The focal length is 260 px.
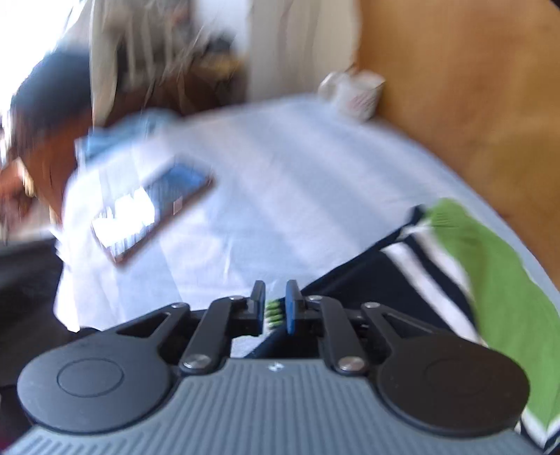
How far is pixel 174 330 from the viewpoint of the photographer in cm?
6.9

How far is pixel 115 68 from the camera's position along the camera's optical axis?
1.335 ft

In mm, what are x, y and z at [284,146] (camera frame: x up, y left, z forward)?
(118, -23, 367)

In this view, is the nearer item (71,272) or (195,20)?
(71,272)

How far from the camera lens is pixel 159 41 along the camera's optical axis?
446 mm

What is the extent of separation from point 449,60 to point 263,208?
0.36 m

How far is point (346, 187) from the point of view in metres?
0.31

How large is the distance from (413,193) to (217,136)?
0.30 metres

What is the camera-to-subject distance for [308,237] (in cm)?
25.7

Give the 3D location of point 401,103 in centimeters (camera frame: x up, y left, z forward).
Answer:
(22.1, -23.6, 37.9)

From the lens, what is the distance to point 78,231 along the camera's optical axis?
0.26 m

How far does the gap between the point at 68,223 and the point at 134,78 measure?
0.38 m

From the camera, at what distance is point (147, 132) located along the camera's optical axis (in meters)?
0.40

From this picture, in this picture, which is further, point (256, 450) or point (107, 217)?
point (107, 217)

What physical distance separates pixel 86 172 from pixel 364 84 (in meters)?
0.49

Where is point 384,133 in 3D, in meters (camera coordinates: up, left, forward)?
(0.174, -0.214, 0.425)

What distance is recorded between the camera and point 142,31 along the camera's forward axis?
1.320 feet

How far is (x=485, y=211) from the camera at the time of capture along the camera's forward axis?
0.30 metres

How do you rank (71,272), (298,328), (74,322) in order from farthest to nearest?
(71,272), (74,322), (298,328)

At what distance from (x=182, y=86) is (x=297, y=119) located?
298mm

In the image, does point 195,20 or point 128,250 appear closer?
point 128,250

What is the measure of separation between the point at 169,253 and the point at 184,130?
0.25m

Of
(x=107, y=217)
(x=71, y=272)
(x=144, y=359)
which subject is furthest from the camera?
(x=107, y=217)
